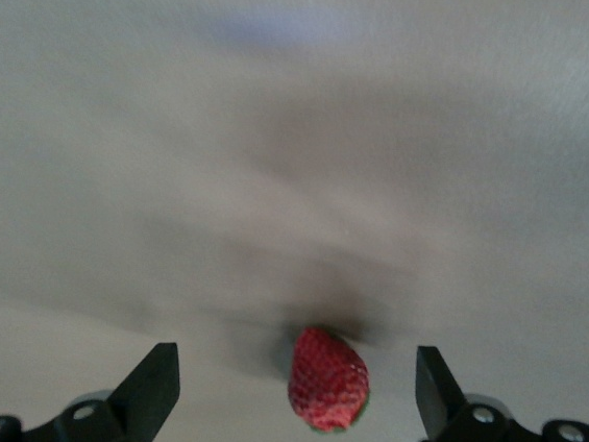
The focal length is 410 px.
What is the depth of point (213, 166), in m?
0.141
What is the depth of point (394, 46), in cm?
12.3
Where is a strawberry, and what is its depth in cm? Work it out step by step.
Position in the image: (327, 379)
Endpoints: (306, 421), (345, 343)
Span in pixels = √((345 − 306)² + (421 − 343)²) = 87 px
True span ≈ 3.1 cm
Distance = focal length × true span ÷ span in pixels = 410 × 3.1 ÷ 87 = 14.6 cm
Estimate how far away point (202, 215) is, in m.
0.148
